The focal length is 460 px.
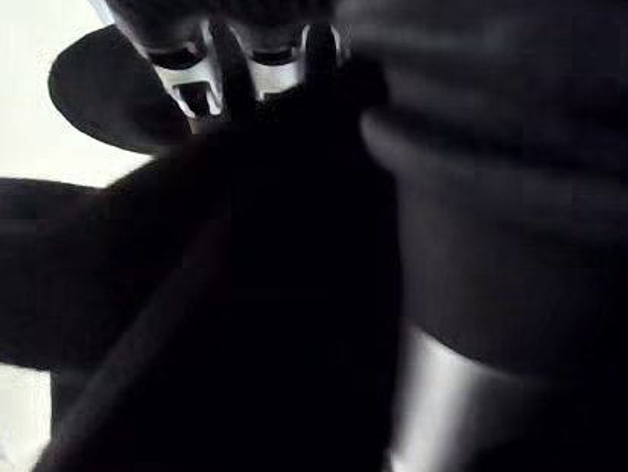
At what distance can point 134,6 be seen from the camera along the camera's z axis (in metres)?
0.07

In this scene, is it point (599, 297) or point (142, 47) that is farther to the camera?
point (142, 47)

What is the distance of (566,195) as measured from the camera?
0.05 metres

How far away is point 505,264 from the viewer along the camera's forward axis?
0.05m

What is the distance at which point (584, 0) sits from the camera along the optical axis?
41 mm

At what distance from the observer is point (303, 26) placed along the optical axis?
0.260 ft

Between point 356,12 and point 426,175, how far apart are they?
0.02 m

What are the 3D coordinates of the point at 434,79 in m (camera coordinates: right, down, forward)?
(0.013, -0.017, 0.050)

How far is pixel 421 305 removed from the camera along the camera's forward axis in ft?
0.19

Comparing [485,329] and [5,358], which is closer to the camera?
[485,329]

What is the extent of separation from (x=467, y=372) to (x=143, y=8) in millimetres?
70

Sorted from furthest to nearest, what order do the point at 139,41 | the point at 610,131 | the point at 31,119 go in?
the point at 31,119 → the point at 139,41 → the point at 610,131

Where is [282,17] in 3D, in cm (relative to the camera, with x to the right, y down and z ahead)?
(-0.5, -3.3, 7.2)

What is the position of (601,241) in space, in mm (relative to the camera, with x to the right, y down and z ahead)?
(29, 1, 46)

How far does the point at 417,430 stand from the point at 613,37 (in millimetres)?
52

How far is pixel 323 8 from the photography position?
0.220ft

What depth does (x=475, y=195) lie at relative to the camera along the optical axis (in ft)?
0.16

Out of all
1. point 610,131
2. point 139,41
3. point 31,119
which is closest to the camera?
point 610,131

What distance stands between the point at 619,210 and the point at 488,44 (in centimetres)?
2.1

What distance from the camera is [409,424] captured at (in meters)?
0.06

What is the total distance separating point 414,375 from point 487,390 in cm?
1.0

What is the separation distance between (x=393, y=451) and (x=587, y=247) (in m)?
0.04

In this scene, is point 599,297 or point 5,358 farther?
point 5,358
